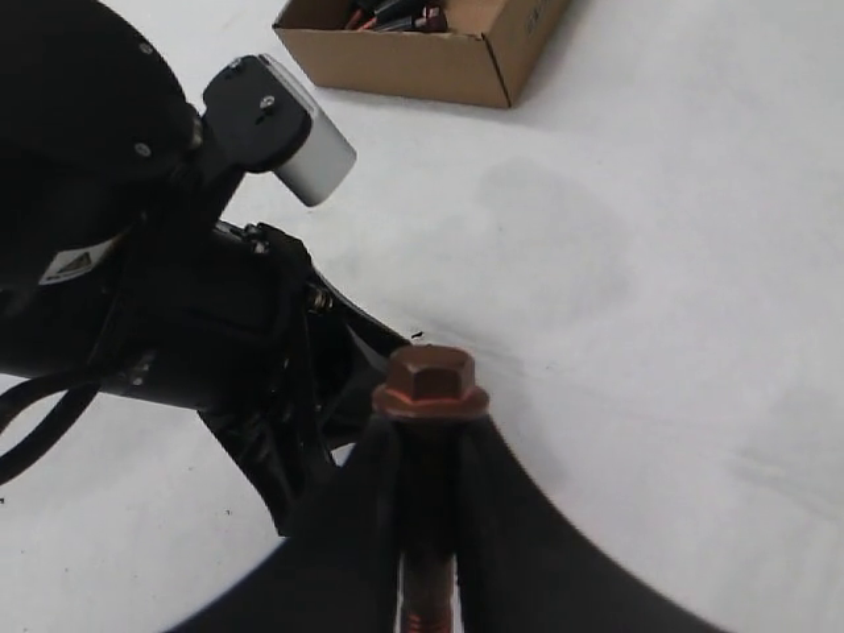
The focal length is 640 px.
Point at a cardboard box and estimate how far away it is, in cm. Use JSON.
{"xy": [479, 65], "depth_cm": 31.6}
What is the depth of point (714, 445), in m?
0.231
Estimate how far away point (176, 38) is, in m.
0.482
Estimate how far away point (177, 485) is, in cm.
31.4
